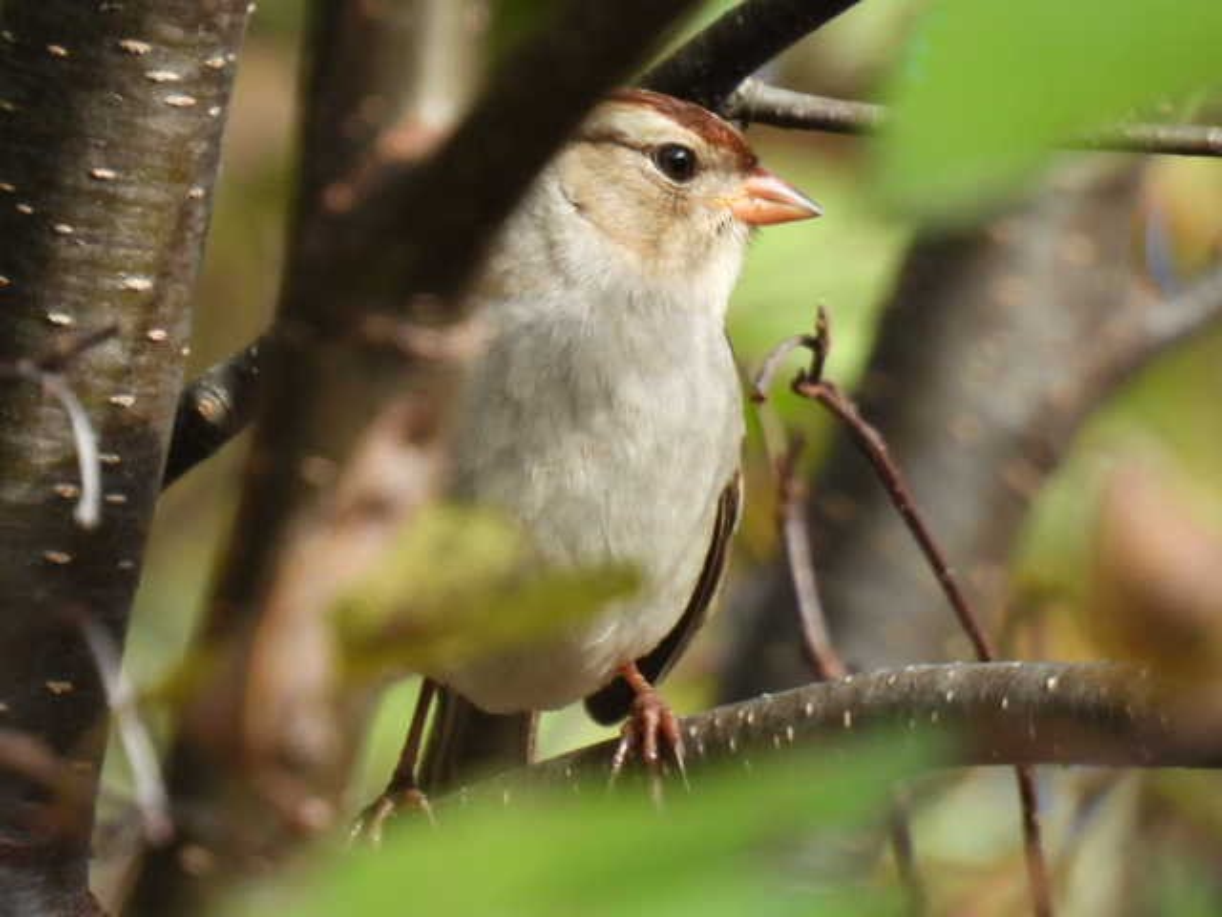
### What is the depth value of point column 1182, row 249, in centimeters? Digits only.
69.3

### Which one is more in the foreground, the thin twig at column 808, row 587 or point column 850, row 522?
thin twig at column 808, row 587

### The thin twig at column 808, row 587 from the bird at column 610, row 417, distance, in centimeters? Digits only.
4.7

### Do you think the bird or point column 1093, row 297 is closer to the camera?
bird

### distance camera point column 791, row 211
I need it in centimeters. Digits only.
57.0

